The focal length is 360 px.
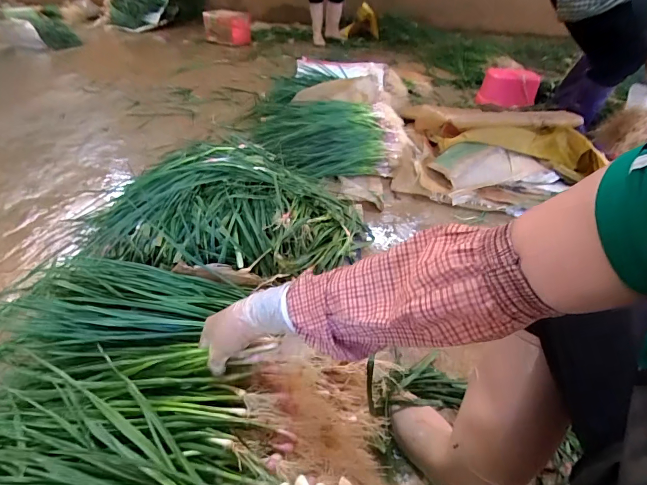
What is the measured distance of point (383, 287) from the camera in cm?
35.4

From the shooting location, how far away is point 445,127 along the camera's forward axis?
1597 mm

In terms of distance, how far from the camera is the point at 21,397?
0.484 m

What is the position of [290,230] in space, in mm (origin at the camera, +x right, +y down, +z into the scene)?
(-69, -27, 776)

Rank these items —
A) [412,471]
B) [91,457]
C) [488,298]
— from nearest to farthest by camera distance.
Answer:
[488,298]
[91,457]
[412,471]

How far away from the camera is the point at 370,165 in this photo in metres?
1.414

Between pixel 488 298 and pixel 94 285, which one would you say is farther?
pixel 94 285

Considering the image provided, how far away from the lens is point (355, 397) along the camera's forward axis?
2.051 feet

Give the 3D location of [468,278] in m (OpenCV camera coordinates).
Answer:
(0.112, 0.027, 0.278)

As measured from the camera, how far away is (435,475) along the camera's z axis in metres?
0.546

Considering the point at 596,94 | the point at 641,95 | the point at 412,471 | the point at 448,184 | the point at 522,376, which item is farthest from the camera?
the point at 641,95

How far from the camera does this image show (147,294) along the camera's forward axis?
2.060ft

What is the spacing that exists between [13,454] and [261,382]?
0.977 ft

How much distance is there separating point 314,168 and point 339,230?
56.1 centimetres

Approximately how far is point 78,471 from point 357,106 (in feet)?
4.450

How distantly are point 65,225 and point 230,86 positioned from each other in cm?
146.7

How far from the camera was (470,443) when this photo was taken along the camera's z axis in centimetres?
49.9

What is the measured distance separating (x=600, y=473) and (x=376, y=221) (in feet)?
2.970

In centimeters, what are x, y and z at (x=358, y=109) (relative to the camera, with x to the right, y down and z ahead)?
(13.7, -52.3, 141.6)

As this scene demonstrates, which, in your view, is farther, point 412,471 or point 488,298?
point 412,471

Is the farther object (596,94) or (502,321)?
(596,94)

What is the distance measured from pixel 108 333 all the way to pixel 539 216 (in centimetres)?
60.5

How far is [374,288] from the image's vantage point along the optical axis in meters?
0.358
